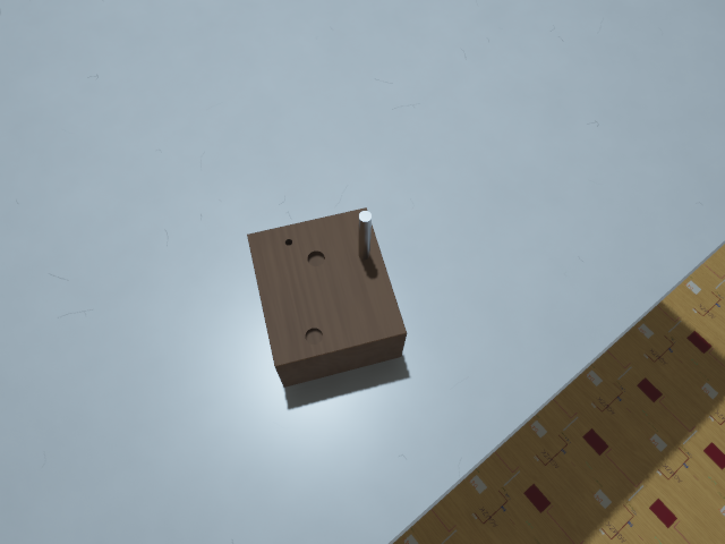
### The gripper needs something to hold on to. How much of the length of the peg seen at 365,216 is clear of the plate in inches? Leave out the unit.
2.1

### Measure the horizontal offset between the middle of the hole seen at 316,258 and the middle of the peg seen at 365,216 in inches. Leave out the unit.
1.4

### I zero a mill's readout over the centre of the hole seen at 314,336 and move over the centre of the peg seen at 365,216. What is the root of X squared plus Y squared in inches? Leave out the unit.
2.8

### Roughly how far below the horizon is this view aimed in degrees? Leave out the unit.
64

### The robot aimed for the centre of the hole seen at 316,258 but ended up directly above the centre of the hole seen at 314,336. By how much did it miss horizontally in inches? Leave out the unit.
2.3

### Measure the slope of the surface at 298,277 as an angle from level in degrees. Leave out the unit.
0

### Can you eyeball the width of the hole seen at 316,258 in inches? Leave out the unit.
0.5

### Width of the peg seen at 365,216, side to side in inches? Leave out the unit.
0.3

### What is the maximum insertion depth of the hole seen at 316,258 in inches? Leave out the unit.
0.2

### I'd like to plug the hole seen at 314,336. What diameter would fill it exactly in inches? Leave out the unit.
0.5

